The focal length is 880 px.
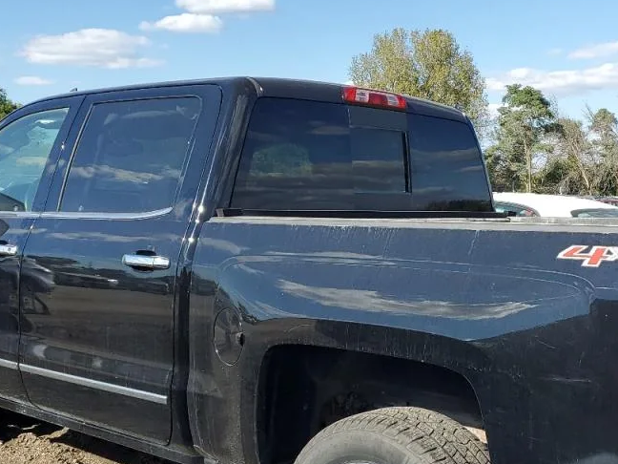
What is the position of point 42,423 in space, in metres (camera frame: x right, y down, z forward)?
(-1.70, 1.23, 5.76)

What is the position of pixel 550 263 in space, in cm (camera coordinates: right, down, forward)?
(64, 8, 230)

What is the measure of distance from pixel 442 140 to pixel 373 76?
48.6 meters

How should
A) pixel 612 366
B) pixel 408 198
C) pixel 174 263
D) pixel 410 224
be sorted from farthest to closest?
pixel 408 198, pixel 174 263, pixel 410 224, pixel 612 366

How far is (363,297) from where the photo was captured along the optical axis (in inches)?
106

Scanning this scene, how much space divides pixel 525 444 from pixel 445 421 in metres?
0.35

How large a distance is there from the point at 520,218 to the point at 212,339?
4.92 feet

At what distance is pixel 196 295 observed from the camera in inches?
127

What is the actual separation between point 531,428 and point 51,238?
2360 mm

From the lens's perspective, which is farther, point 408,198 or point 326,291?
point 408,198

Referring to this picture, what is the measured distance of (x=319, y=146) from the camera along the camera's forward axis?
378 centimetres

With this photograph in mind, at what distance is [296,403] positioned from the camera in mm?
3175

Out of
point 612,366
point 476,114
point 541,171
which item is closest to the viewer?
point 612,366

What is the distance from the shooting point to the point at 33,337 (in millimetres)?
3940

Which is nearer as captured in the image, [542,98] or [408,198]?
[408,198]

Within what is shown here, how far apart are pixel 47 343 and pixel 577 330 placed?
246 cm

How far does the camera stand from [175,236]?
336 centimetres

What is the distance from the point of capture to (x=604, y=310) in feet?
7.07

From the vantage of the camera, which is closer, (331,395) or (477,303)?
(477,303)

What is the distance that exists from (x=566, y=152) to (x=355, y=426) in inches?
2442

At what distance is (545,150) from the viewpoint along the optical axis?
63537 millimetres

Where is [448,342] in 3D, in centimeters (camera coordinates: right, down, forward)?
(39, 31, 246)

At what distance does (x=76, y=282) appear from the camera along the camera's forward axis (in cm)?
369
